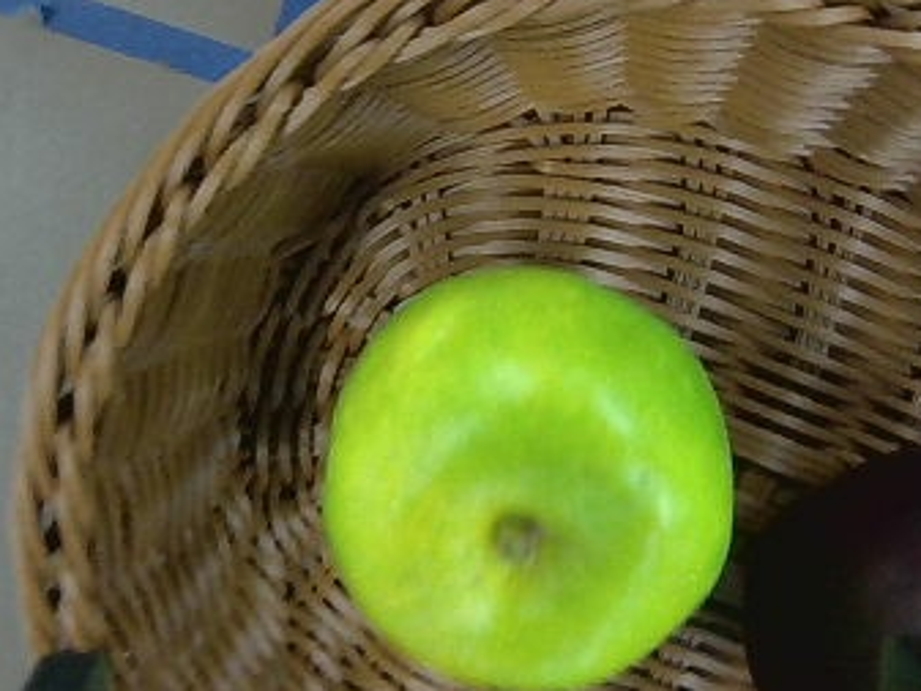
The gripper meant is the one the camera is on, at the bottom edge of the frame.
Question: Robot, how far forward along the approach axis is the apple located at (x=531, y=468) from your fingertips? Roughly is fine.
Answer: The apple located at (x=531, y=468): 0.07 m.

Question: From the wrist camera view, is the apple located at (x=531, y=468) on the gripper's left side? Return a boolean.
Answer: false

